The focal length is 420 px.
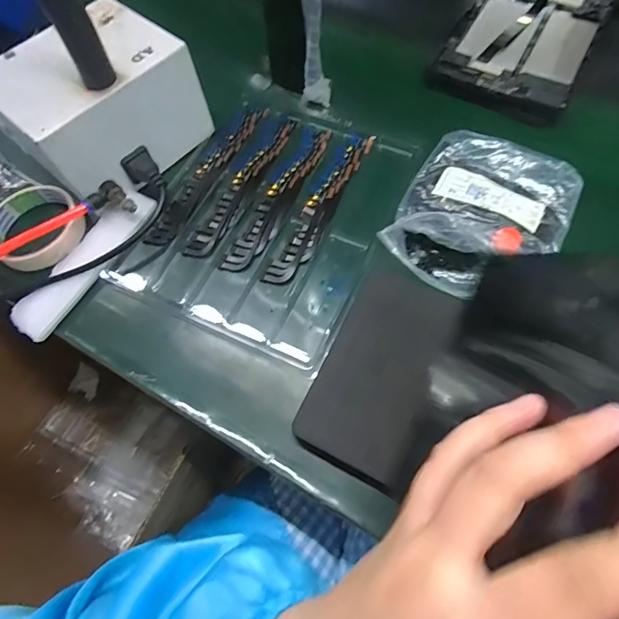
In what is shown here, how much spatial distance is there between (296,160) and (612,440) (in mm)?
375

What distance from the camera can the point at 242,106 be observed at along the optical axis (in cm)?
46.3

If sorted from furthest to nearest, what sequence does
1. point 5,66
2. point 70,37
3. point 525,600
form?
point 5,66 → point 70,37 → point 525,600

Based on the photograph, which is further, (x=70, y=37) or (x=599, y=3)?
(x=599, y=3)

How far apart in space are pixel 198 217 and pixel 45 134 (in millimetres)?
138

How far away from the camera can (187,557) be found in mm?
240

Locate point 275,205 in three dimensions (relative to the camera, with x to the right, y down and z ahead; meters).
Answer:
(-0.033, -0.103, 0.410)

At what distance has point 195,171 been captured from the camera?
0.431m

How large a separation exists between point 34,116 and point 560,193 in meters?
0.471

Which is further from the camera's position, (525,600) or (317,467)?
(317,467)

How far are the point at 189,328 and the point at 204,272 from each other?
55 millimetres

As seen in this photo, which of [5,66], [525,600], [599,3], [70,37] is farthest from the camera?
[599,3]

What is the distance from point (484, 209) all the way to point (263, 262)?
20.8 centimetres

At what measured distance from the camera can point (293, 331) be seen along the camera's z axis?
0.357 meters

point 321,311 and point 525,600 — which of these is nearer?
point 525,600

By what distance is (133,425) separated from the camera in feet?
2.578

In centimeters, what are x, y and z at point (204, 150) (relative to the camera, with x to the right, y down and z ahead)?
(-11.3, -17.1, 44.3)

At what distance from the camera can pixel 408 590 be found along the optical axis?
0.451ft

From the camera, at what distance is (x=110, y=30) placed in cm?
39.1

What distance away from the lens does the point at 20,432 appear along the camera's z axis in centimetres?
80.6

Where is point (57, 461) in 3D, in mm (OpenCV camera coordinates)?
(-477, 286, 816)

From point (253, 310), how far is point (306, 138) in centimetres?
20.5

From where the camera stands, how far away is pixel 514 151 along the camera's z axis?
0.395 metres
